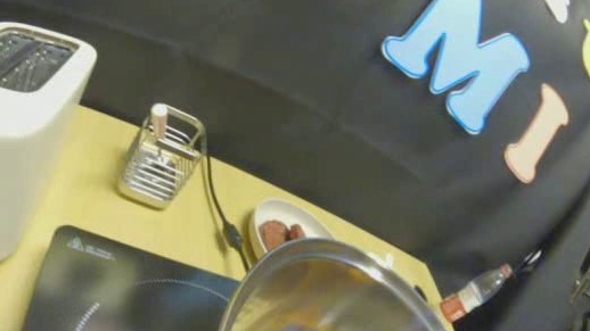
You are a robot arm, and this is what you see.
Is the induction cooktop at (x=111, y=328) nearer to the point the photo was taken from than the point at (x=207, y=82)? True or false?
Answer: True
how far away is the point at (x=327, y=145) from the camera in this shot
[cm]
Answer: 73.8 centimetres
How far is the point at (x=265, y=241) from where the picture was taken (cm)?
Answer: 50.9 centimetres
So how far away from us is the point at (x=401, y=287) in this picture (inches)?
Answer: 11.1 inches
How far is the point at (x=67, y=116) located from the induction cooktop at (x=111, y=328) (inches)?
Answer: 8.4 inches
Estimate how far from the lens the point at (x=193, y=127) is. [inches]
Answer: 19.4 inches
